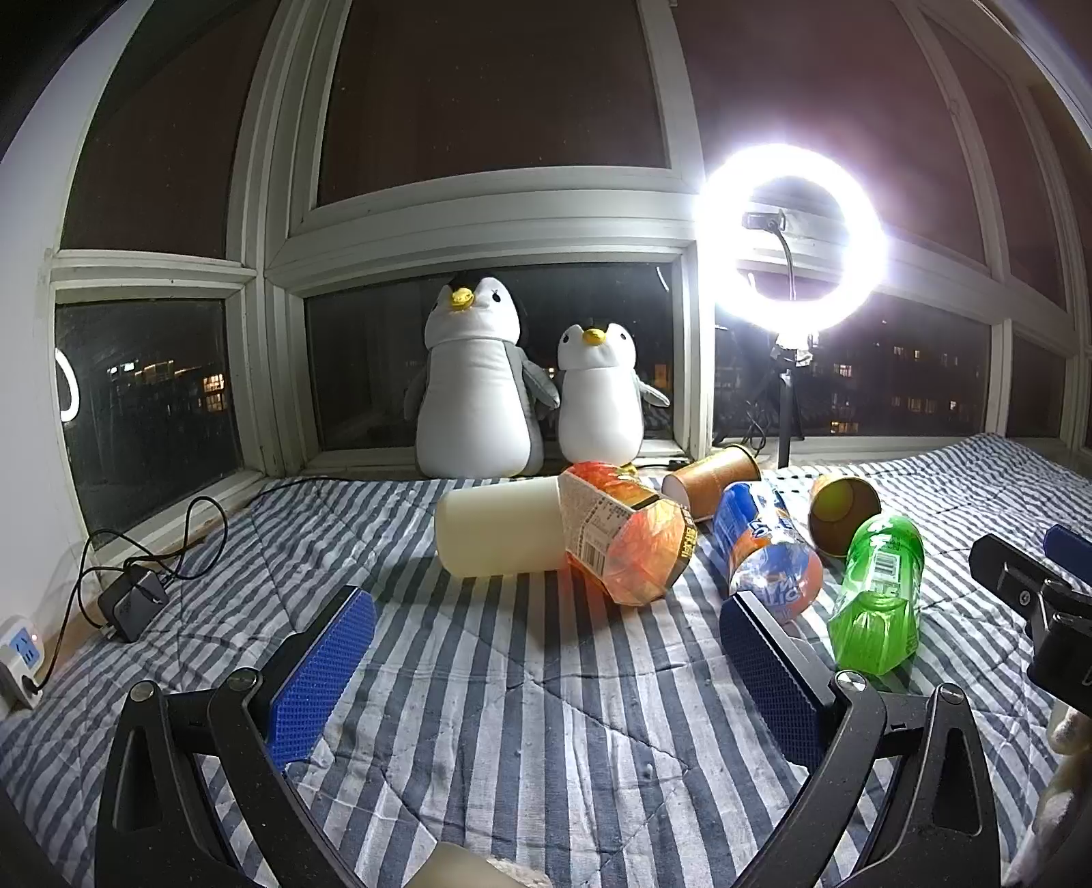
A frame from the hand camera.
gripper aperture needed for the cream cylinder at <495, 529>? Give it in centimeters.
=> 9.4
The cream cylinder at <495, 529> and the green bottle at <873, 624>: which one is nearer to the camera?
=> green bottle
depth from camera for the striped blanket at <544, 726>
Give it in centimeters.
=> 18.2
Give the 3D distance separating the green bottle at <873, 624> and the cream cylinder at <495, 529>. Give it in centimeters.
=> 25.9
